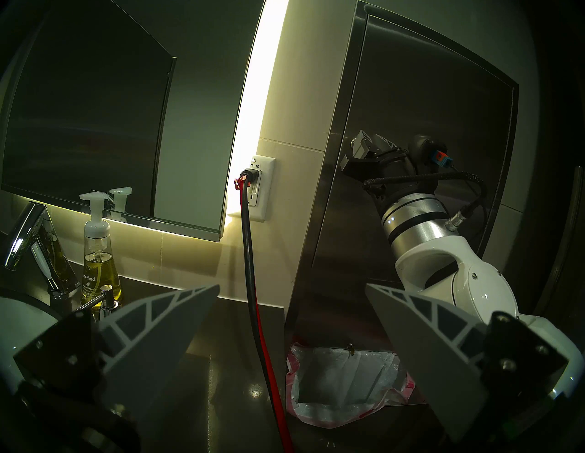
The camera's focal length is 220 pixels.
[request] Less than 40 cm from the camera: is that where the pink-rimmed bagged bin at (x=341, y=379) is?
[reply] No.
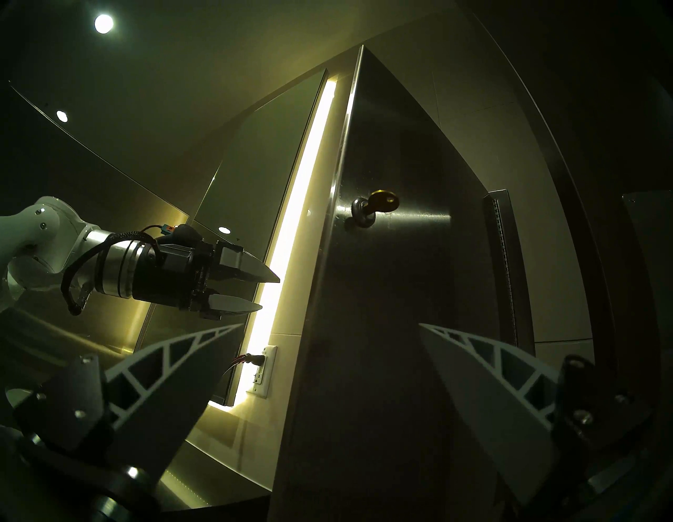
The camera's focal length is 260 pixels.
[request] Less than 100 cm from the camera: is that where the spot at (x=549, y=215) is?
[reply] Yes.
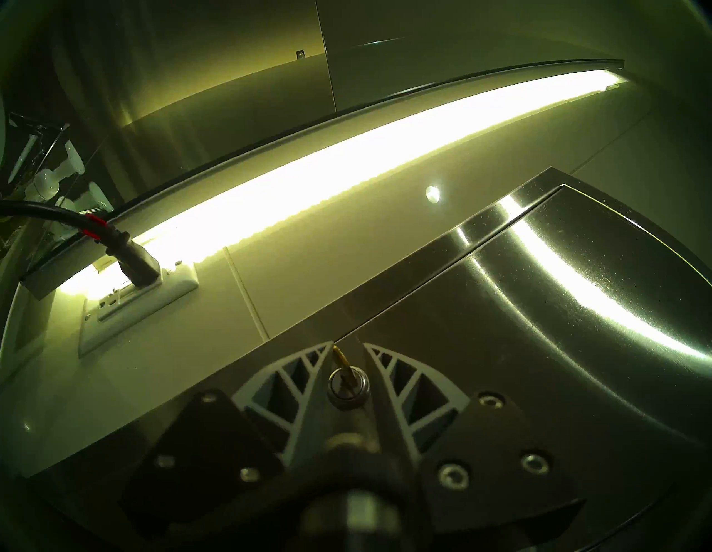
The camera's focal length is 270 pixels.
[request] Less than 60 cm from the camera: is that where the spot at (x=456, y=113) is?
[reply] Yes.
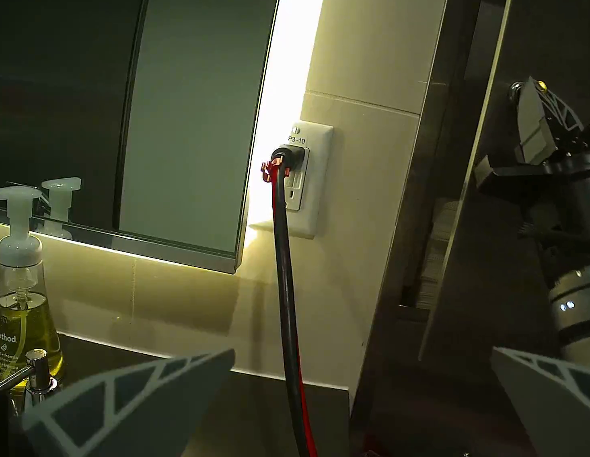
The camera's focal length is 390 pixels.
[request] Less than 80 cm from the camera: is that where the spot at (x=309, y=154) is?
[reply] Yes.
